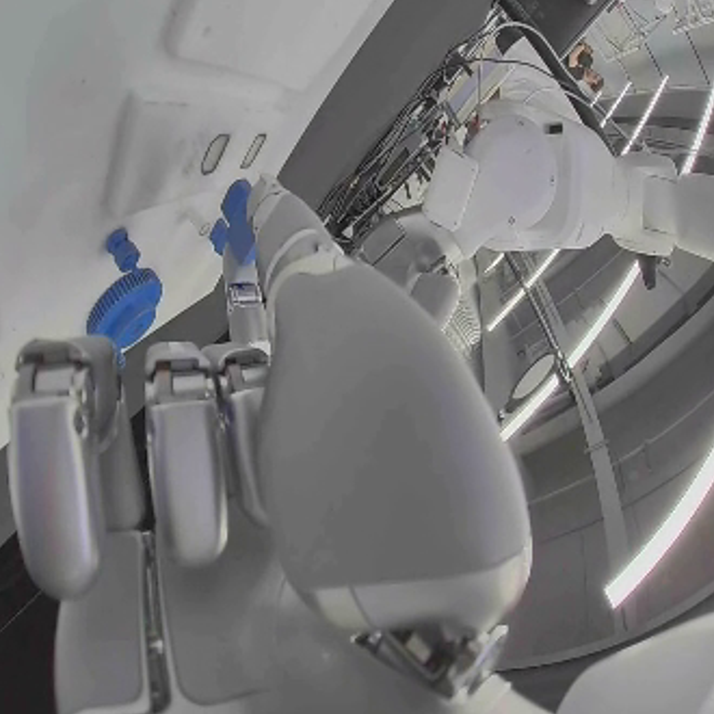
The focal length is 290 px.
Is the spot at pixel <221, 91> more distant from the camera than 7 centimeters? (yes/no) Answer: Yes
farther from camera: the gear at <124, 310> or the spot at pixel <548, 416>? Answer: The spot at pixel <548, 416>
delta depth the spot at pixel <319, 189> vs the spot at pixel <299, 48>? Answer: 29.1 centimeters
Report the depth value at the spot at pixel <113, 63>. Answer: 5.1 centimeters
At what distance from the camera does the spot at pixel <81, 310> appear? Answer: 12.1 centimeters
